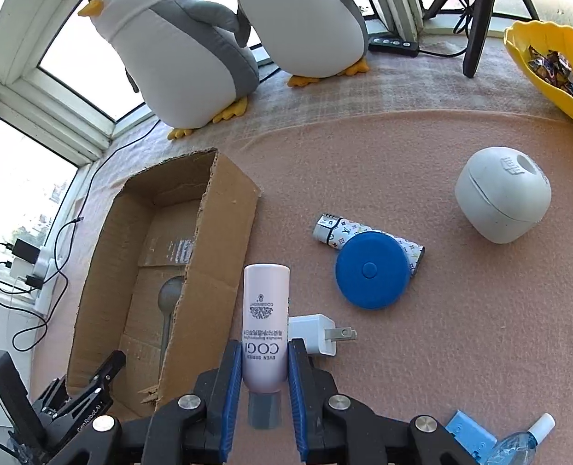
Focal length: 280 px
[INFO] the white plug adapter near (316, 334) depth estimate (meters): 0.151
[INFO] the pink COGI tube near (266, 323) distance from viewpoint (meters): 0.106
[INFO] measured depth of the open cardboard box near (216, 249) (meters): 0.198
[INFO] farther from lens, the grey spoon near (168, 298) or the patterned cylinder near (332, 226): grey spoon
